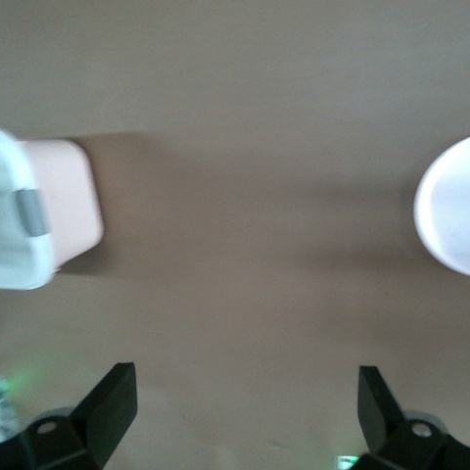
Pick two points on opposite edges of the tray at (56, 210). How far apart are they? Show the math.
Physical span ≈ 21.6 cm
Edges: (31, 142), (31, 288)
Span in the image = 288 − 142 = 146 px
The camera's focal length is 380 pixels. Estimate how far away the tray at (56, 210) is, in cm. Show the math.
Distance from the camera = focal length × physical span ÷ span in the image = 380 × 21.6 ÷ 146 = 56.2 cm
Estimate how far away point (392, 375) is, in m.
0.584
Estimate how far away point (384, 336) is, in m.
0.571
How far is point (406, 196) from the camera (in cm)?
50.5
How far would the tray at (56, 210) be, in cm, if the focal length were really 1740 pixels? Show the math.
Distance from the camera = focal length × physical span ÷ span in the image = 1740 × 21.6 ÷ 146 = 257.4 cm
